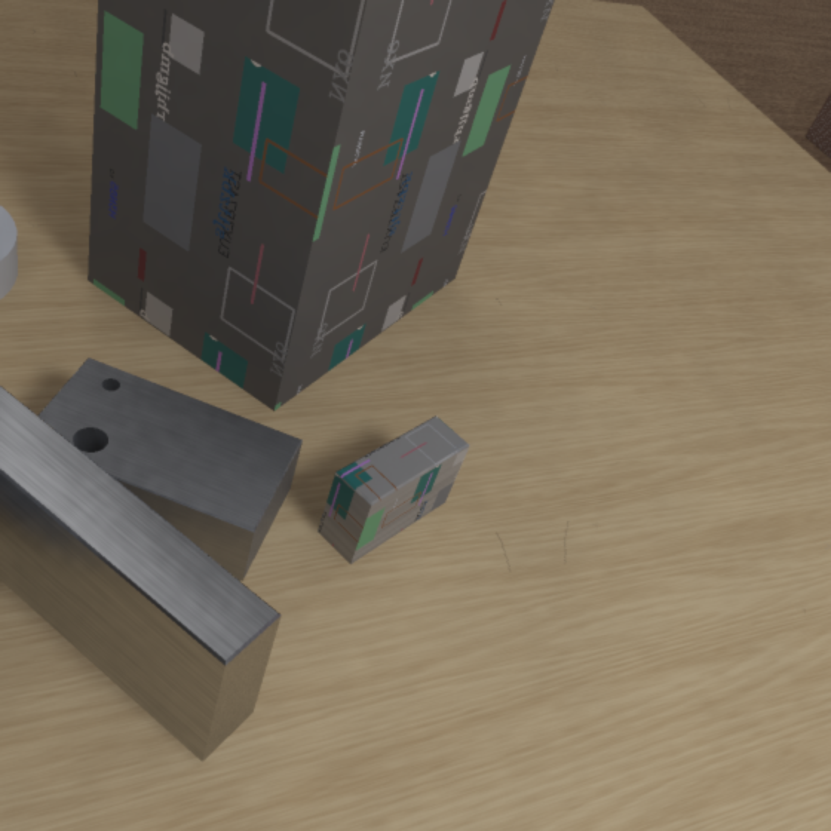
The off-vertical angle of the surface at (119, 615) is 0 deg.
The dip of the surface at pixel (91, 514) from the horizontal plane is 0 deg.
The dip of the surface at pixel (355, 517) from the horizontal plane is 90 deg.
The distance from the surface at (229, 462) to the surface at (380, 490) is 2.0 inches.
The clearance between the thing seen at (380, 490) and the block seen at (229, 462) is 0.6 inches.
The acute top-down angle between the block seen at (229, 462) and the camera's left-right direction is 15 deg.
